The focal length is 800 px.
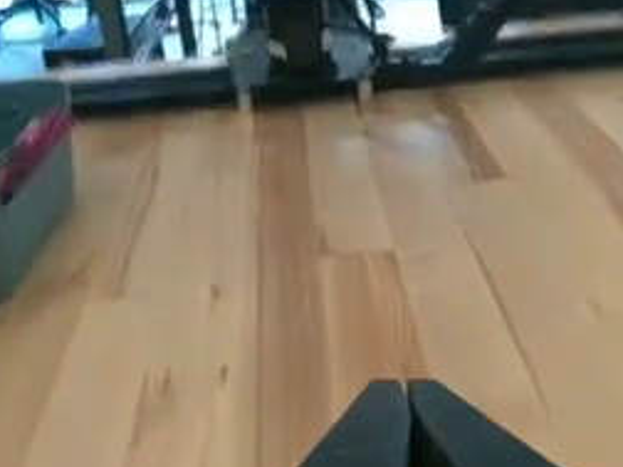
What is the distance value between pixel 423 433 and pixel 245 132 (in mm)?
594

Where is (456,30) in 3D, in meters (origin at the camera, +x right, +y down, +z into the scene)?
(0.131, -0.182, 0.733)

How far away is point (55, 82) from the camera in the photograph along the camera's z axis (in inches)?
22.37

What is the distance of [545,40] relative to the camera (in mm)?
756

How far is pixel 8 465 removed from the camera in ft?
1.08

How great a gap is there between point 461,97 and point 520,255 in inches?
11.17

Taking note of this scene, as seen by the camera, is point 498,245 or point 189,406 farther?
point 498,245

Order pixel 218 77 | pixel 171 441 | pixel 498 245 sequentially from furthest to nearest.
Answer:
1. pixel 218 77
2. pixel 498 245
3. pixel 171 441

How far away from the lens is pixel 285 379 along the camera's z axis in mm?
364

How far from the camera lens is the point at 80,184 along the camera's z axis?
0.60 meters

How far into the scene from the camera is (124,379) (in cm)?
37.6

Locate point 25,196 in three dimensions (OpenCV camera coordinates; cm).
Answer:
(-16.5, -2.1, 47.1)

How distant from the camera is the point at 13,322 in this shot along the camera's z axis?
0.43 m

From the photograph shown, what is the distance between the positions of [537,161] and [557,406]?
0.864 feet

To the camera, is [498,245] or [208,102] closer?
[498,245]

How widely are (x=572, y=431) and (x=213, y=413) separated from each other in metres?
0.15

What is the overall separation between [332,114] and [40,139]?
26.0 cm

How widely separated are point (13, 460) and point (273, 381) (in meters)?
0.12

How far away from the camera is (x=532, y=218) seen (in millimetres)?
483

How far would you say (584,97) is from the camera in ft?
2.19

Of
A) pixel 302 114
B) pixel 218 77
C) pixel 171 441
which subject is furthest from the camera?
pixel 218 77

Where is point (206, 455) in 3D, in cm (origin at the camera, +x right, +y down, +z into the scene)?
(-4.3, 9.1, 32.2)

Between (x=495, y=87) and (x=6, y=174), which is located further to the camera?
(x=495, y=87)
